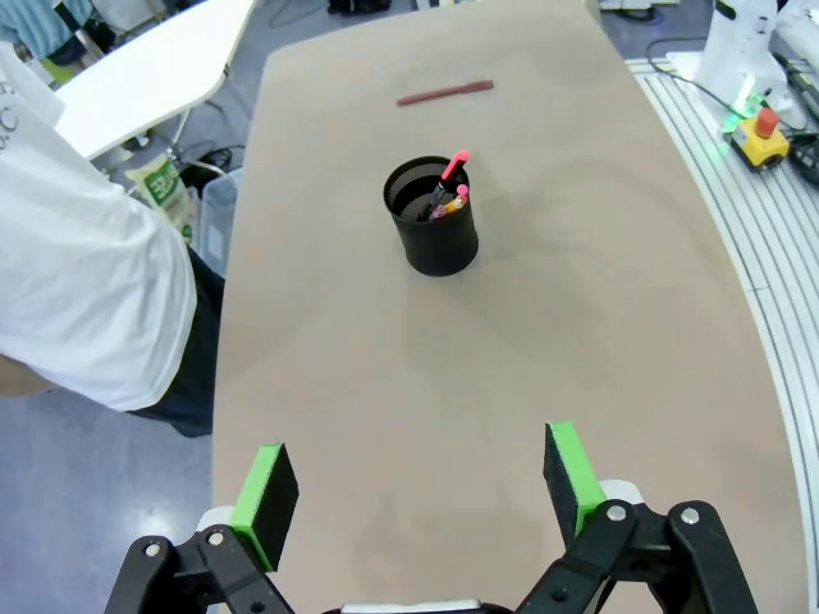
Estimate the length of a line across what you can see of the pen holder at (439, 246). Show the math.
Real size ≈ 12.5 cm
Edges: (412, 160), (457, 271)
Apparent size = √((457 − 412)² + (271 − 160)²) = 120 px
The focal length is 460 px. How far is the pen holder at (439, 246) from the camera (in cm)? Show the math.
Depth = focal length × real size / apparent size = 460 × 12.5 / 120 = 47.9 cm
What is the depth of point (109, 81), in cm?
99.5
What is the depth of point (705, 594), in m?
0.064
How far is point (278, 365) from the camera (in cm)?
49.7
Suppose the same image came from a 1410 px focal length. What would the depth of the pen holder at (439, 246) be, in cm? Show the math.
Depth = focal length × real size / apparent size = 1410 × 12.5 / 120 = 146.9 cm
